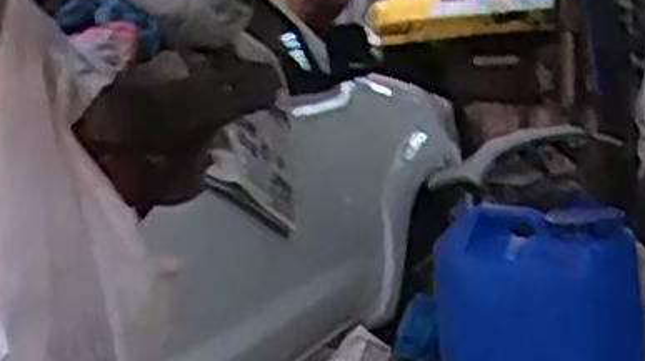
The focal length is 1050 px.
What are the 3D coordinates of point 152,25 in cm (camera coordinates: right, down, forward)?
(-16.0, -14.7, 100.9)

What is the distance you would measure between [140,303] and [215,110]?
24.5 centimetres

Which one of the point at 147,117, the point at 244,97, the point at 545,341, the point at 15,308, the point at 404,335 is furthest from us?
the point at 404,335

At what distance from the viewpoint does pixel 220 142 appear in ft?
8.176

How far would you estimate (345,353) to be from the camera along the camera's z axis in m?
2.208

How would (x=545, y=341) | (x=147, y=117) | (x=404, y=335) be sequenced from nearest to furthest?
(x=147, y=117) → (x=545, y=341) → (x=404, y=335)

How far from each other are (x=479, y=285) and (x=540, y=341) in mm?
144

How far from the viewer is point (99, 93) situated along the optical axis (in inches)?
36.57

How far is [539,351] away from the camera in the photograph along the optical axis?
176.9cm

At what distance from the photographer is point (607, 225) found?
5.264ft

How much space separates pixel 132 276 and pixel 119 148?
13.9 centimetres

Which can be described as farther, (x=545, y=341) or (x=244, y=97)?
(x=545, y=341)

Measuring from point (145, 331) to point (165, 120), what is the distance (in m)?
0.207

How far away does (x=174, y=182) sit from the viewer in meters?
1.106

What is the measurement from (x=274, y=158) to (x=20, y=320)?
1890 mm

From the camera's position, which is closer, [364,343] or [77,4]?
[77,4]

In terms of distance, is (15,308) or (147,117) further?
(147,117)

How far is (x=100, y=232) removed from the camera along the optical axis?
915mm

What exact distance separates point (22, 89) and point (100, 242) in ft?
0.491

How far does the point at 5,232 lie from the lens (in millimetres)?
892

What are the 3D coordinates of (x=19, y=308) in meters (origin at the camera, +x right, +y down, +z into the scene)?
(-0.252, 0.107, 0.895)

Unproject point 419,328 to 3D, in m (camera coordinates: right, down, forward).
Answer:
(0.181, 0.277, 1.965)

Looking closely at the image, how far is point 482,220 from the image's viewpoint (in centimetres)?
172.2
